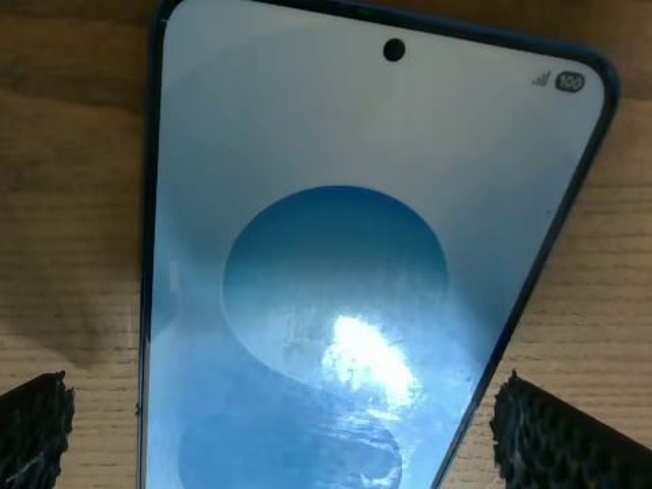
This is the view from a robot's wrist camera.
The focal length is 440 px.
Sideways distance, fingertips to the phone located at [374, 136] in cm?
=> 1.6 cm to the right
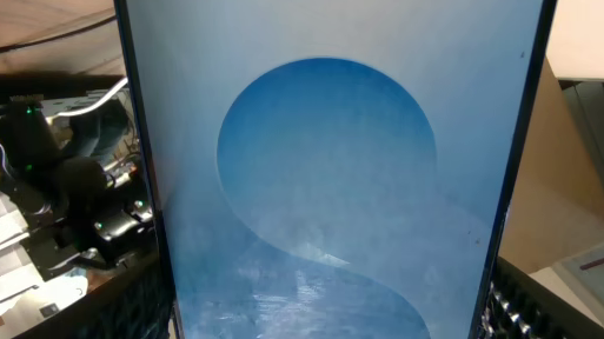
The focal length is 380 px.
Sideways distance, fingertips to the phone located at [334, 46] in cm?
=> 0.2 cm to the right
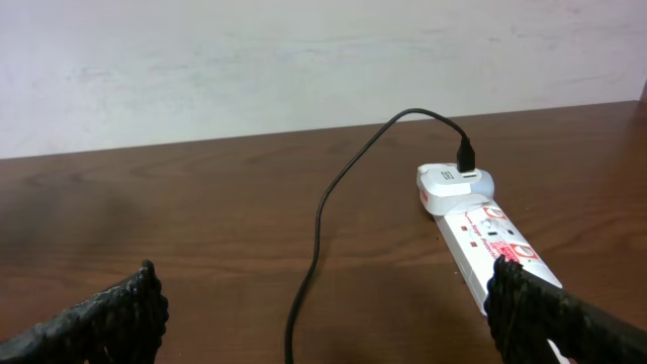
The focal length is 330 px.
Sideways distance, fingertips to the white adapter located at [455, 191]?
[A] 13.4 cm to the left
[B] 13.4 cm to the right
=> B
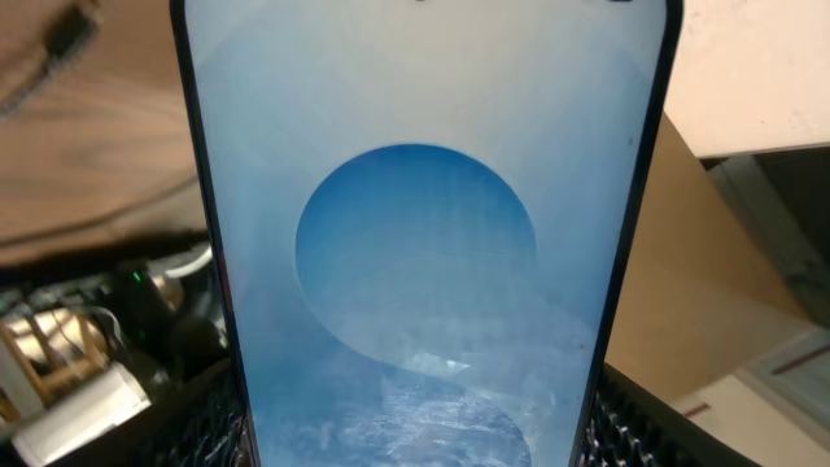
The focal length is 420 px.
Sideways distance, fingertips to the phone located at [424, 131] in cm?
=> 0.2 cm to the right
